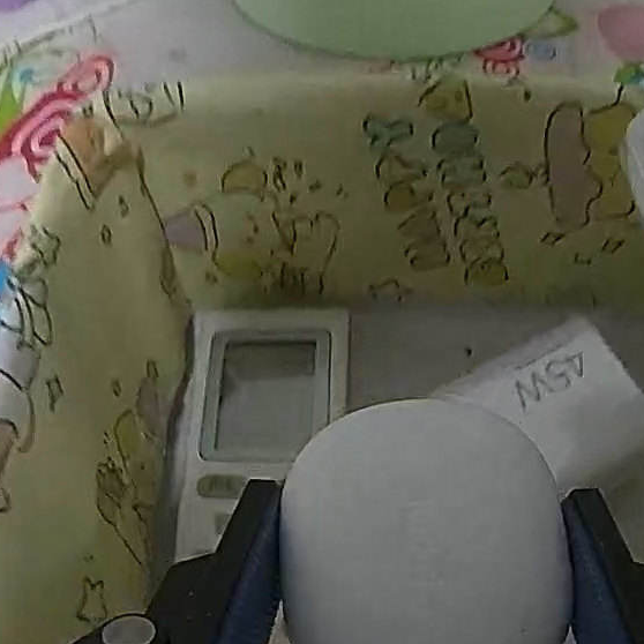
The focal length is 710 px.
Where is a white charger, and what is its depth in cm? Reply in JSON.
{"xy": [566, 387], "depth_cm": 18.7}
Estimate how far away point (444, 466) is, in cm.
11.1
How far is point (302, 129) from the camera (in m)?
0.161
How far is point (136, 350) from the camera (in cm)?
17.1
